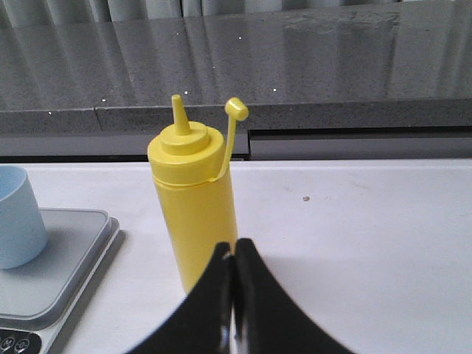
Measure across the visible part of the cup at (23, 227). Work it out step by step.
Real size ≈ 9.5 cm
Endpoints: (23, 169), (23, 263)
Size in the image = 263 - 169 = 94 px
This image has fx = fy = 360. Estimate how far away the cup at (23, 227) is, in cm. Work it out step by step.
Depth = focal length · real size / size in the image = 360 · 9.5 / 94 = 36.4 cm
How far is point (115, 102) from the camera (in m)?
0.554
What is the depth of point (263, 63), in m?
0.642
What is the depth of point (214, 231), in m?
0.287
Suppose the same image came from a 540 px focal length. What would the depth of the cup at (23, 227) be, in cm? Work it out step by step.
Depth = focal length · real size / size in the image = 540 · 9.5 / 94 = 54.6 cm
